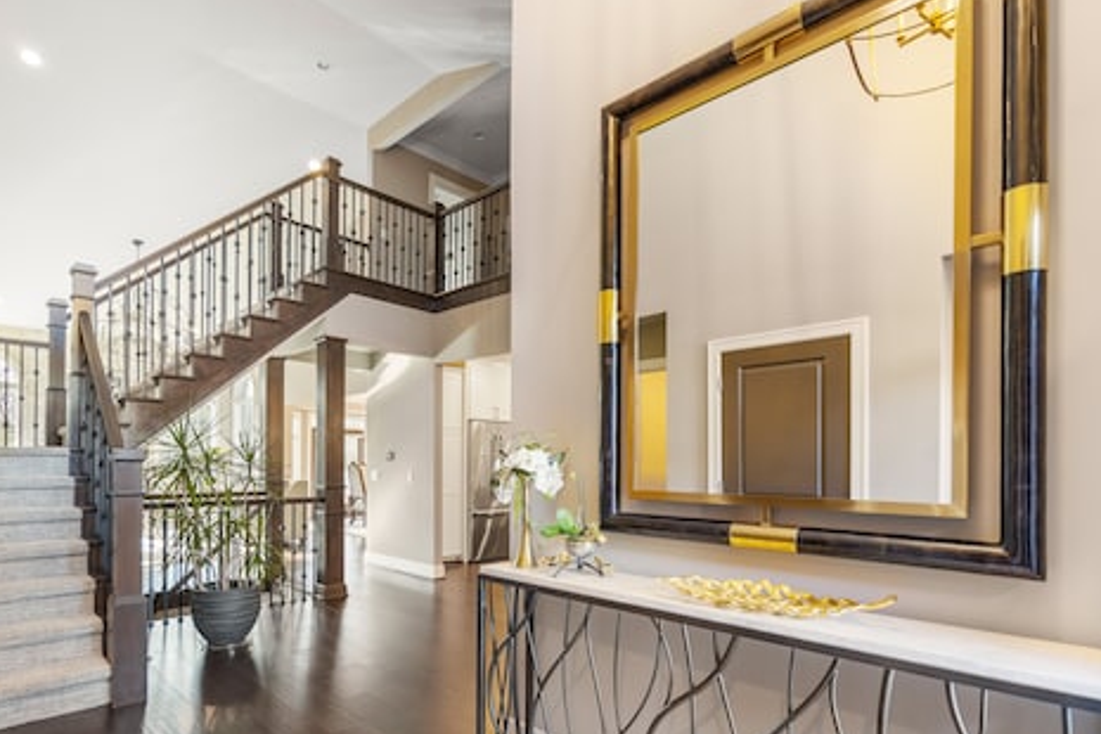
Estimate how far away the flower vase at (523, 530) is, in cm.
222.5
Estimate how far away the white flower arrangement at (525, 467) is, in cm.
212.9
